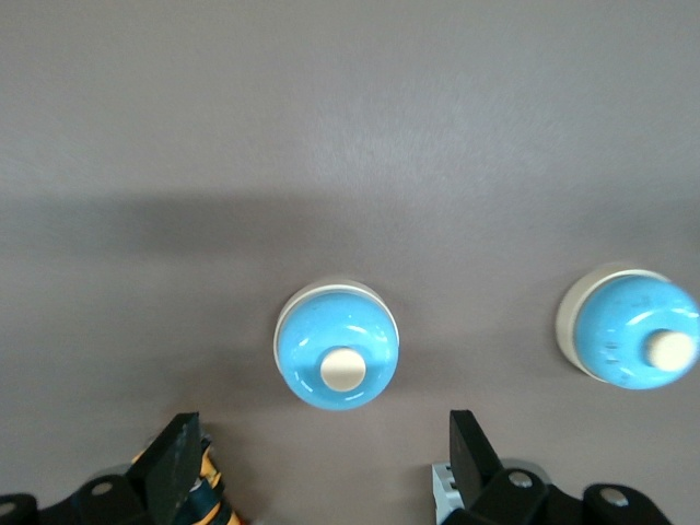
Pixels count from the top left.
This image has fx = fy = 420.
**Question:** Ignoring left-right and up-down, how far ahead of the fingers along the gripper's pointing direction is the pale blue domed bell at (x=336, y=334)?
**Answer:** 2.9 cm

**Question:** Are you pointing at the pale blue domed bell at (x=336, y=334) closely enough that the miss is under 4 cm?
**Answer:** yep

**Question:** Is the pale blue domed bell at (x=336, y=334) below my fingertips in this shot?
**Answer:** nope

